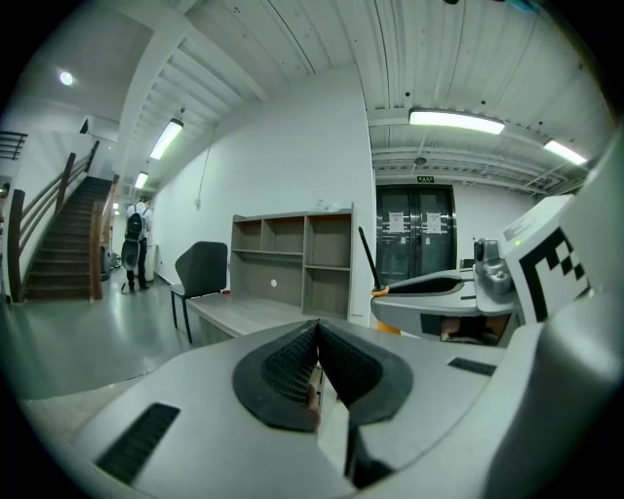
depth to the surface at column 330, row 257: 0.839 meters
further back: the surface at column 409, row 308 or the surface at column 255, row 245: The surface at column 255, row 245
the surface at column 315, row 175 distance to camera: 0.896 meters
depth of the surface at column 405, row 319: 0.104 meters
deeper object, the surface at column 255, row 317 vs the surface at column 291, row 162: The surface at column 291, row 162
